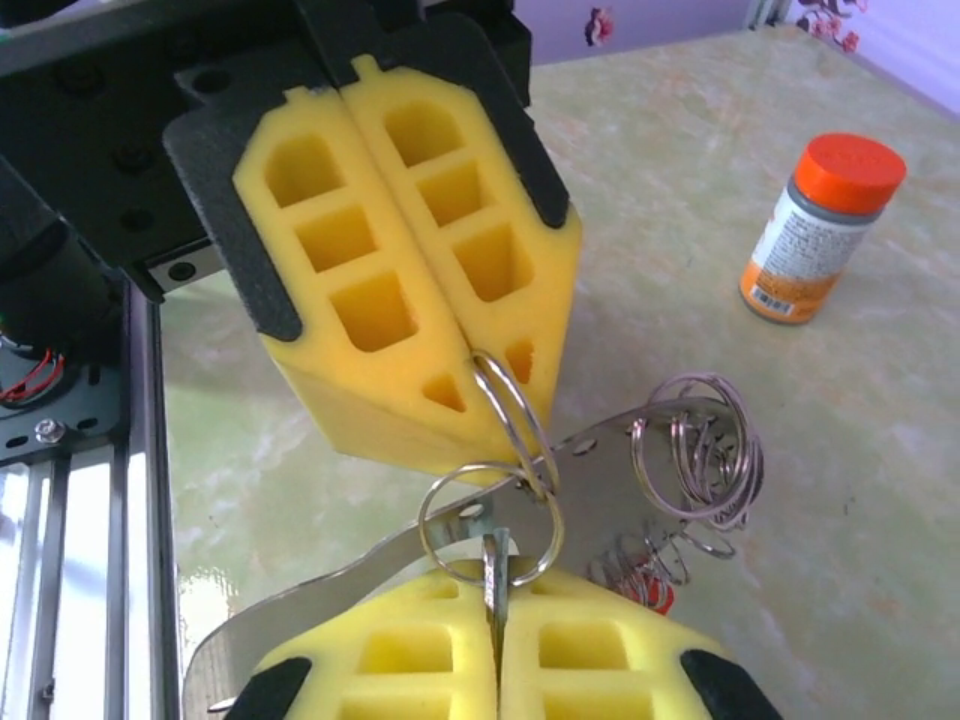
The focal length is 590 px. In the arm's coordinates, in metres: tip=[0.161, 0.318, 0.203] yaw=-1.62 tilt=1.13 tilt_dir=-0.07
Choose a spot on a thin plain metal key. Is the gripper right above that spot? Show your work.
Thin plain metal key: pixel (492, 569)
Going straight down, the gripper lands: below the image
Error right in the image ≈ -0.001 m
Error up in the image ≈ -0.001 m
Image right, in the arm's axes = (cos(yaw), sin(yaw)) = (cos(-1.62), sin(-1.62)) = (-0.049, -0.999)
Image up, in the arm's axes = (-sin(yaw), cos(yaw)) = (0.999, -0.049)
Move = error right × image right + error up × image up = -0.001 × (-0.049, -0.999) + (-0.001) × (0.999, -0.049) = (-0.001, 0.001) m
Goal = tip + move = (0.161, 0.318) + (-0.001, 0.001) = (0.160, 0.319) m
Distance to move = √((-0.001)² + 0.001²) = 0.001 m
Lined up (within 0.02 m)? 0.001 < 0.02, so yes
